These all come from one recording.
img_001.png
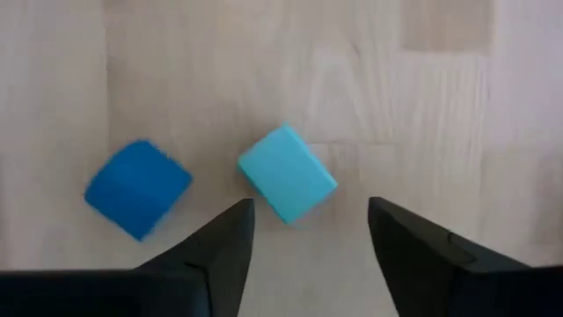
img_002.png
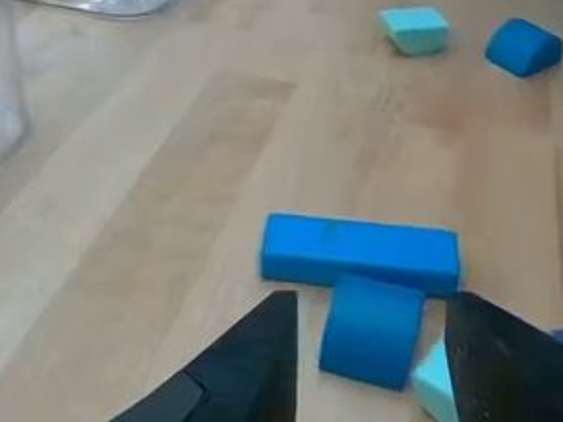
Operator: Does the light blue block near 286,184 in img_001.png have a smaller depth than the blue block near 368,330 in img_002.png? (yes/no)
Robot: yes
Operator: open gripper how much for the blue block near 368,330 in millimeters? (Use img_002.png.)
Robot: 32
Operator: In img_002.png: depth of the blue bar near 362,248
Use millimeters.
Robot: 237
